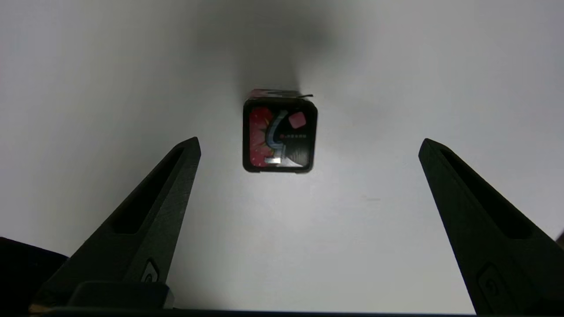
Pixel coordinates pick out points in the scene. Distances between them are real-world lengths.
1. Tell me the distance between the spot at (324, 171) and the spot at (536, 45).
215 mm.
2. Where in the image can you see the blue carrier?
Can't see any blue carrier.
